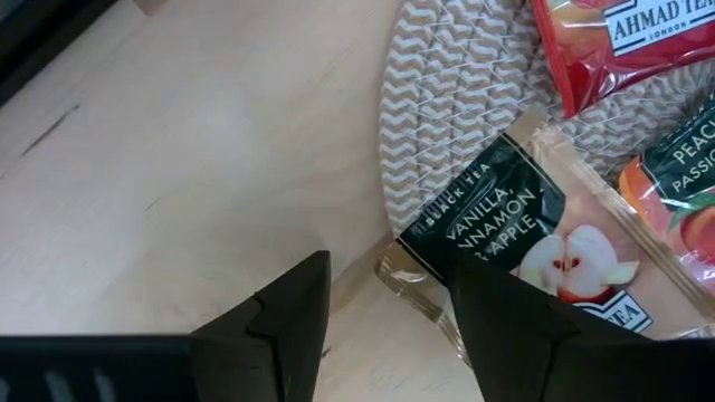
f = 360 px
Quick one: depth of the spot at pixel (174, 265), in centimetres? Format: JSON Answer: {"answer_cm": 9.8}
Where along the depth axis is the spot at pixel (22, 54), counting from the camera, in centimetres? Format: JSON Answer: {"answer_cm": 8.1}
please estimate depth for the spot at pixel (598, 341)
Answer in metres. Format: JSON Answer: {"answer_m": 0.056}
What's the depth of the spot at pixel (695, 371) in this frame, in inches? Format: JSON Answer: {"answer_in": 1.4}
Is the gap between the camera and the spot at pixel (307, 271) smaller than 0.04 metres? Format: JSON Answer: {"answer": false}
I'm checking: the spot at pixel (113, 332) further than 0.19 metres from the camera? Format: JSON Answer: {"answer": false}
